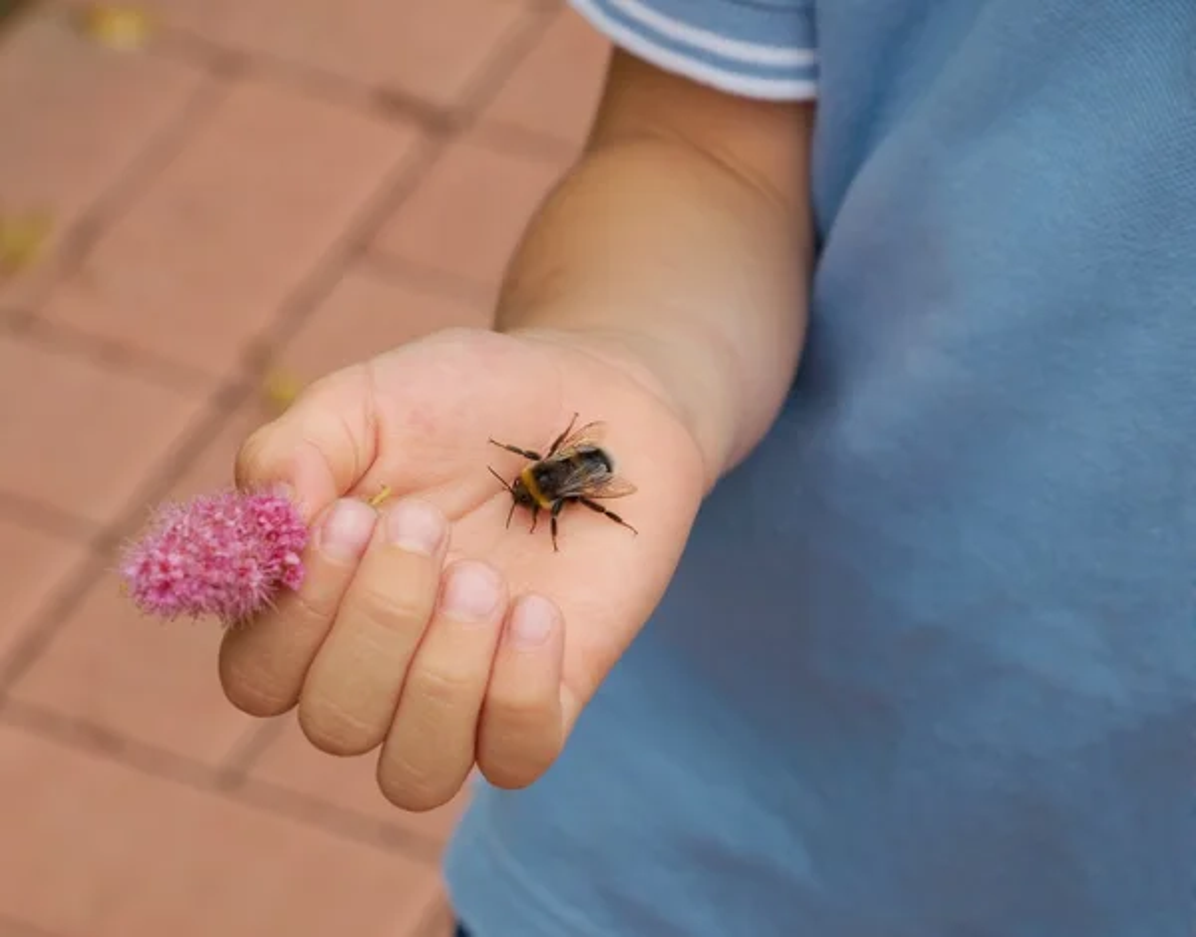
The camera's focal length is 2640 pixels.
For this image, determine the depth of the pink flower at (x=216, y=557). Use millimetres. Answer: 412 millimetres
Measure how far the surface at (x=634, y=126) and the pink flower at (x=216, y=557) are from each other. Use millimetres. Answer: 140 millimetres
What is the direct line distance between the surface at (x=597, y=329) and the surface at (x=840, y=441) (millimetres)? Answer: 53 millimetres
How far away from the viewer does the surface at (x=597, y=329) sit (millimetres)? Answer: 463 millimetres
